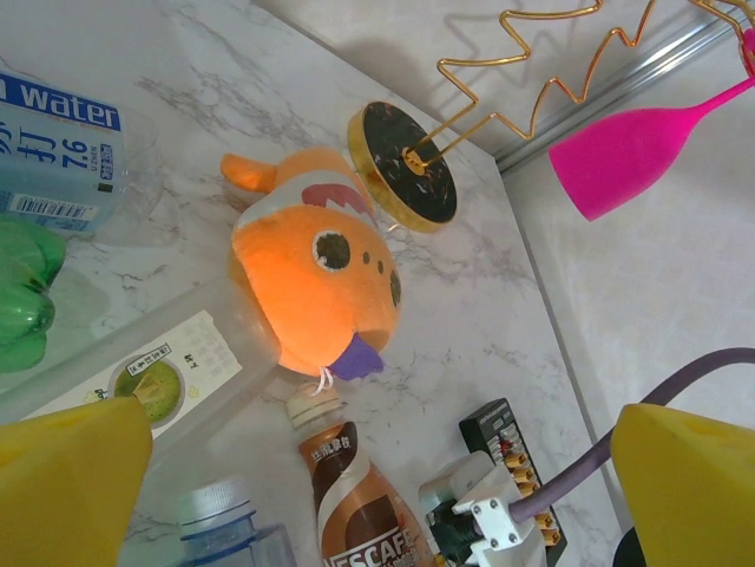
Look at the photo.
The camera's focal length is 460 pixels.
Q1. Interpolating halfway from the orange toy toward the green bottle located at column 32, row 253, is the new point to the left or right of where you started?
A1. left

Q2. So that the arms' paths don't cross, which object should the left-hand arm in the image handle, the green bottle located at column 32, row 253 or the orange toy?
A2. the green bottle

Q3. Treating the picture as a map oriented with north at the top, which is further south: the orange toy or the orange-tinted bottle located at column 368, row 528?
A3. the orange-tinted bottle

